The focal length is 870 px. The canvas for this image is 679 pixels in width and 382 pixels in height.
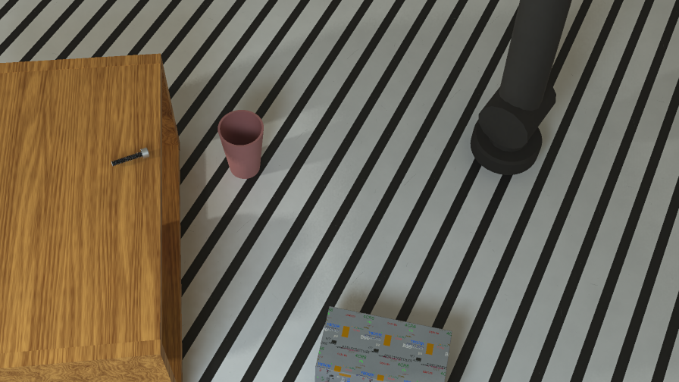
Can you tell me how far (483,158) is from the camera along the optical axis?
1.325m

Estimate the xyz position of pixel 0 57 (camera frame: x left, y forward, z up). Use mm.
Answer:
(559, 1425, 219)

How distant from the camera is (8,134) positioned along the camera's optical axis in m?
1.095

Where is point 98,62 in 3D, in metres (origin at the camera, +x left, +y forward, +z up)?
(0.324, 1.160, 0.172)

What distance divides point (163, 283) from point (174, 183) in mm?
164

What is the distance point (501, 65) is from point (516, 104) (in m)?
0.247

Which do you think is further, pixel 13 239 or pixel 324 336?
pixel 324 336

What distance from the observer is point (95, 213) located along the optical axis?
1.039 metres

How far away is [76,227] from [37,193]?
72mm

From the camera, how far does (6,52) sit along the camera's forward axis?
143.2 cm

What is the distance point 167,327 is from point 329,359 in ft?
0.757

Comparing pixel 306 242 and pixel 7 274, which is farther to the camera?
pixel 306 242

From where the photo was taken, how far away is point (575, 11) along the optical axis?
4.996 feet

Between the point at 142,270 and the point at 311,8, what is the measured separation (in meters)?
0.674

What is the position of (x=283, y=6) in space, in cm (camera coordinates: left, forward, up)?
(9.8, 150.7, 32.1)

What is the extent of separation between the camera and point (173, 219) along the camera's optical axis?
4.121 feet

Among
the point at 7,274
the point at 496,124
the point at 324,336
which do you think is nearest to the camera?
the point at 7,274

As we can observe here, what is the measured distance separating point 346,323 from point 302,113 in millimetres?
399

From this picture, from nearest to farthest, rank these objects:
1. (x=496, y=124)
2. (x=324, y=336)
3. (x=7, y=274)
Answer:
1. (x=7, y=274)
2. (x=324, y=336)
3. (x=496, y=124)

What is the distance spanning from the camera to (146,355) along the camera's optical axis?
0.946m

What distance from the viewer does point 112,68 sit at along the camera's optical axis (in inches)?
45.53

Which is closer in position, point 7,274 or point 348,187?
point 7,274

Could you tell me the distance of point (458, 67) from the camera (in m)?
1.447
